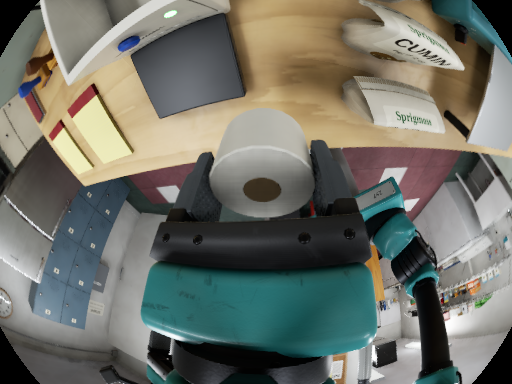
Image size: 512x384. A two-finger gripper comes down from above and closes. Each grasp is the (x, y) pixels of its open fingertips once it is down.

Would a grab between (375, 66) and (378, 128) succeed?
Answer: Yes

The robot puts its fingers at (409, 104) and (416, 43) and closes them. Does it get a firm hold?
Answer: No

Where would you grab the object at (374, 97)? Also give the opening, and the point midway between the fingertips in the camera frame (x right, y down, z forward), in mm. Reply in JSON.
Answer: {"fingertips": [[408, 133], [415, 73]], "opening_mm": 71, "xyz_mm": [159, -88, 109]}

